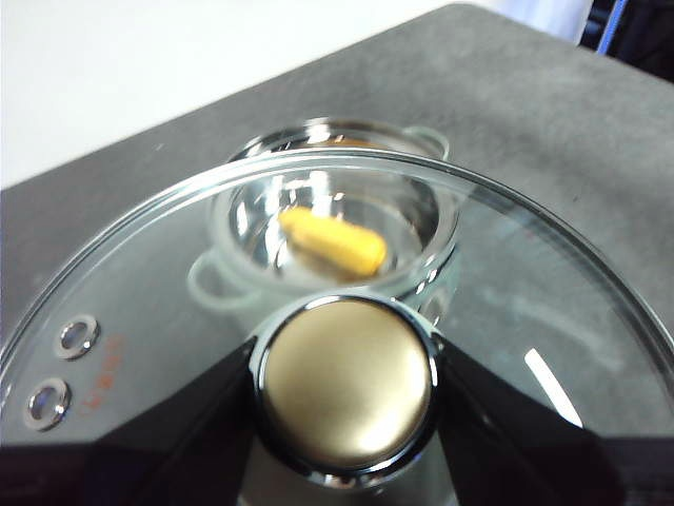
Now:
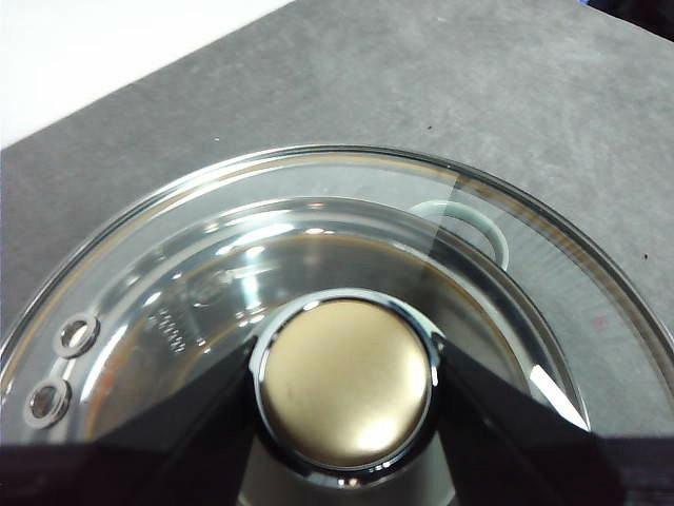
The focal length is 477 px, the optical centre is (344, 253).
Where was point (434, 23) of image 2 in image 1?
[458, 56]
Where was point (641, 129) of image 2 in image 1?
[597, 125]
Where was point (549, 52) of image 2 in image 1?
[540, 76]
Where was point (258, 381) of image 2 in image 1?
moved
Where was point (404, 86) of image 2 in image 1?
[428, 94]
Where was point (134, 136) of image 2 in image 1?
[248, 116]
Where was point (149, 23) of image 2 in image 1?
[264, 49]
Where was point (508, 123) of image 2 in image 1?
[497, 118]
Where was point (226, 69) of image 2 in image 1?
[309, 81]
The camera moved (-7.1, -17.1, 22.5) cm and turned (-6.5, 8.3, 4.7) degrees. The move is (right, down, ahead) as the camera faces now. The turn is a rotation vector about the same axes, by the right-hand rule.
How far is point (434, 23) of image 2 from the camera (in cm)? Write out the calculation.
In image 1: (458, 56)
Lens distortion: small
Corrected for the turn = (458, 56) rotated by (6.5, -8.3, -4.7) degrees = (372, -12)
Shift in x = 372 - 434 = -62 px
Pixels from centre = 372 - 344 = 28 px
Depth = (focal length · move right - pixels from centre · move ahead) / shift = (477 · (-7.1) - 28 · 22.5) / (-62) = (-3386.7 - 630) / (-62) = -4016.7 / (-62) = 64.8 cm
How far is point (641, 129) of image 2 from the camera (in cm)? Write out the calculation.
In image 1: (597, 125)
Lens distortion: small
Corrected for the turn = (597, 125) rotated by (6.5, -8.3, -4.7) degrees = (509, 58)
Shift in x = 509 - 641 = -132 px
Pixels from centre = 509 - 344 = 165 px
Depth = (focal length · move right - pixels from centre · move ahead) / shift = (477 · (-7.1) - 165 · 22.5) / (-132) = (-3386.7 - 3712.5) / (-132) = -7099.2 / (-132) = 53.8 cm
